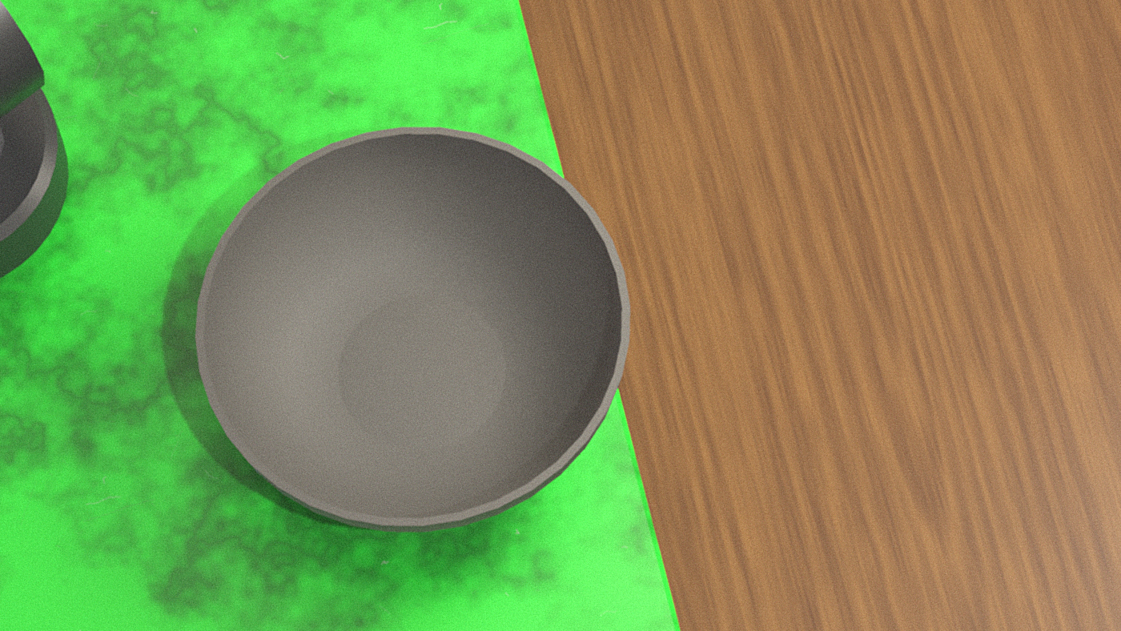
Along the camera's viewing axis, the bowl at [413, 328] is 1.46 m out.
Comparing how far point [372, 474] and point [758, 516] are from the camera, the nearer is point [372, 474].
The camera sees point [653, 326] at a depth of 2.41 m.
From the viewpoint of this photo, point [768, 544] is 2.34 m away.
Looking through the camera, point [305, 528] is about 1.43 m away.
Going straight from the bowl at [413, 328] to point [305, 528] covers 0.09 m.
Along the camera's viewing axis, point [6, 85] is 1.39 m out.
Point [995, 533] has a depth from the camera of 2.34 m.
